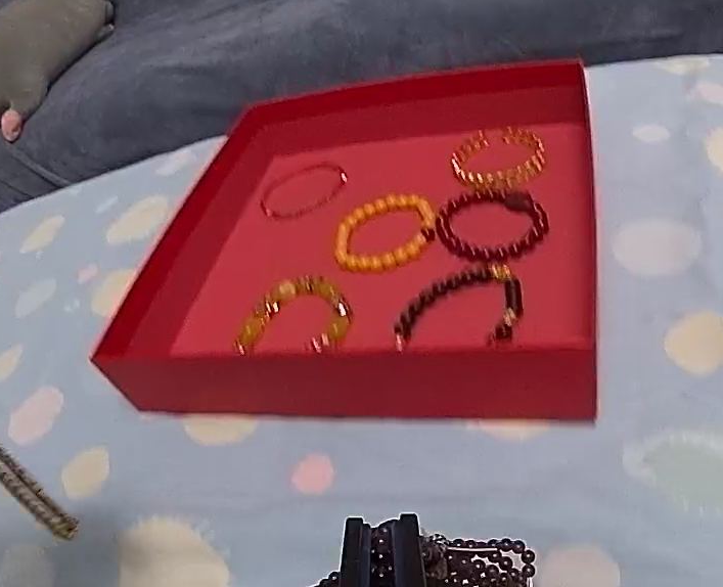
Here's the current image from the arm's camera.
**What's the as-the-crow-flies distance from the surface at (x=552, y=47) to the surface at (x=415, y=134)? Report lengths in cm. No need to be exact. Reply in plain English.**
The estimated distance from the surface at (x=415, y=134) to the surface at (x=552, y=47) is 50 cm.

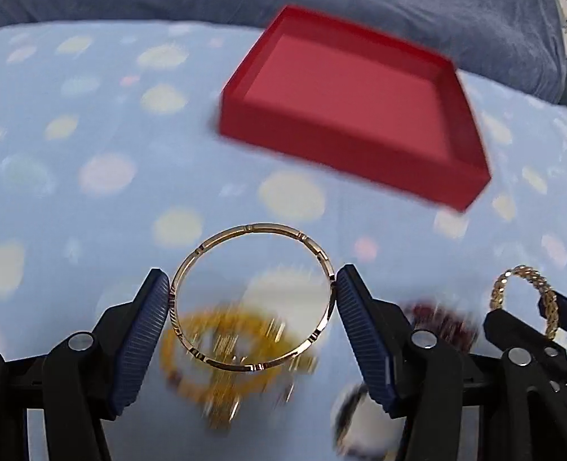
**What's the as-the-crow-flies distance from the surface at (x=402, y=14) to the surface at (x=104, y=279)? Report lengths in cm. No need to be exact. Reply in plain English.**
The estimated distance from the surface at (x=104, y=279) to the surface at (x=402, y=14) is 95 cm.

